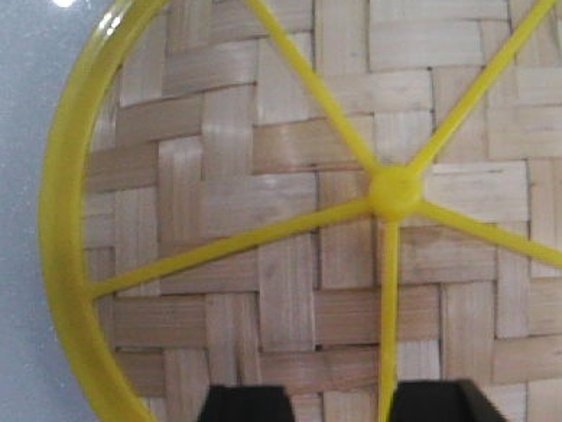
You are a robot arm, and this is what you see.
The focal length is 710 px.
<question>Depth of the spot at pixel 51,220 from the viewer (inches)?</question>
<answer>9.0</answer>
<question>Tell me the distance from the viewpoint to the spot at pixel 67,414. [inches]</question>
<answer>9.4</answer>
<question>From this vantage point, how far off is the spot at pixel 28,396 (inches)?</question>
<answer>9.5</answer>
